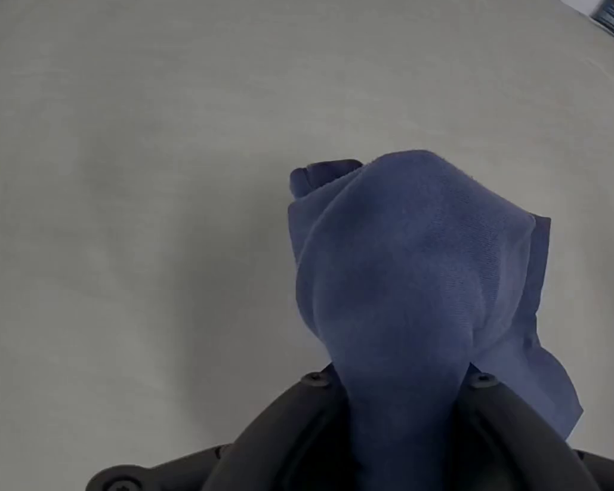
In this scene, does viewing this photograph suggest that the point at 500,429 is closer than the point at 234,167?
Yes

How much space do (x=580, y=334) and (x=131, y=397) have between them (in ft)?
1.17

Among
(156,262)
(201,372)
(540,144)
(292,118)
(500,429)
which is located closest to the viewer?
(500,429)

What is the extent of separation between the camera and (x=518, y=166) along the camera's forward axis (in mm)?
294

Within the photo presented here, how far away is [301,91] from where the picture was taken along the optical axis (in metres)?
0.30

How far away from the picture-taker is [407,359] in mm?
87

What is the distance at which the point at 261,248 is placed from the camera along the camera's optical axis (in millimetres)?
240

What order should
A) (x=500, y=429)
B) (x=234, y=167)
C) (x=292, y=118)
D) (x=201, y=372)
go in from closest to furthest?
1. (x=500, y=429)
2. (x=201, y=372)
3. (x=234, y=167)
4. (x=292, y=118)

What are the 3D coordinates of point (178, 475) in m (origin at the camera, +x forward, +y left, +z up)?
(0.066, 0.033, -0.053)

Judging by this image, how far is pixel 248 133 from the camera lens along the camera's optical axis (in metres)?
0.28

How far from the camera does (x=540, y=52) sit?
41.8cm

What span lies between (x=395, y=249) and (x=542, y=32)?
70.9 cm

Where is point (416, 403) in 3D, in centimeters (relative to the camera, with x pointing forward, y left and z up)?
(8.5, -2.8, -4.5)

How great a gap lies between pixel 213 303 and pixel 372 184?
0.16 metres

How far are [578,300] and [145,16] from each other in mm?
579

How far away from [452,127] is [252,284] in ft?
0.80

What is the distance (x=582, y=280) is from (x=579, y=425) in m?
0.14

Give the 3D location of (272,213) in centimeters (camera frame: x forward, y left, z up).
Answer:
(25.0, 2.5, 2.3)

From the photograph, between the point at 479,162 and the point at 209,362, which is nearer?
the point at 209,362

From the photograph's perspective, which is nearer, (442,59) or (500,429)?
(500,429)

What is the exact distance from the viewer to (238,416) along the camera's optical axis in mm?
196

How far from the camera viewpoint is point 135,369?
0.659 feet

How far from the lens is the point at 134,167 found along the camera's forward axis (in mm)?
256
